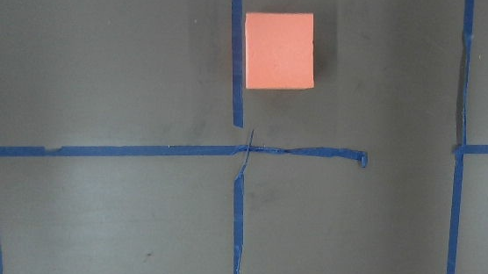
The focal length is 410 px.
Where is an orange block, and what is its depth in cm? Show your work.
Location: (279, 38)
Edge pixels: (279, 13), (279, 89)
Apparent size = 89 - 13 = 76 px
Real size ~ 6.2 cm
Depth = focal length * real size / apparent size = 410 * 6.2 / 76 = 33.4 cm
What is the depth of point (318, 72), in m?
0.41
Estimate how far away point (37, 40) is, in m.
0.38
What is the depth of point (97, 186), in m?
0.41
